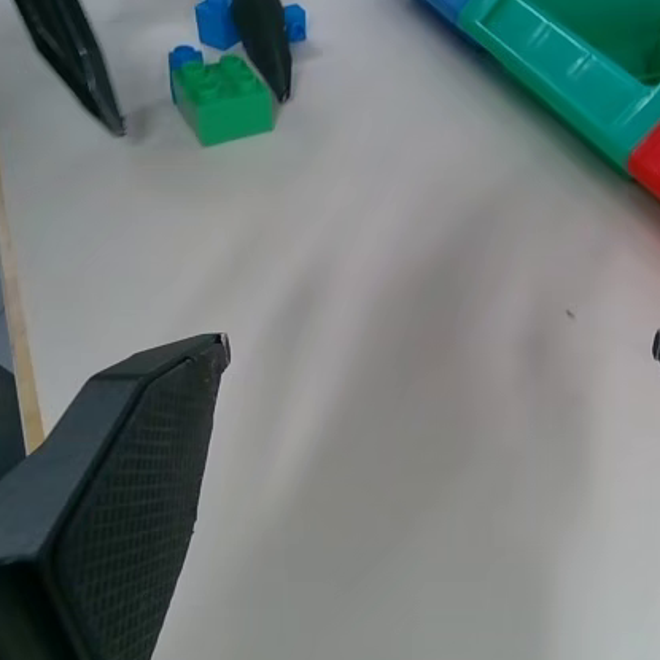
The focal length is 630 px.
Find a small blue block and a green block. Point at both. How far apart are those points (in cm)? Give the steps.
Small blue block: at (218, 32), depth ≈ 29.7 cm
Green block: at (225, 102), depth ≈ 24.9 cm
Difference across the image ≈ 5.2 cm
Depth difference = 29.7 − 24.9 = 4.8 cm
Distance = √(difference across the image² + depth difference²) = √(5.2² + 4.8²) = 7.1 cm
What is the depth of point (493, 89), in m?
0.305
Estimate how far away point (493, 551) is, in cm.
15.8
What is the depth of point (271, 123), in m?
0.265
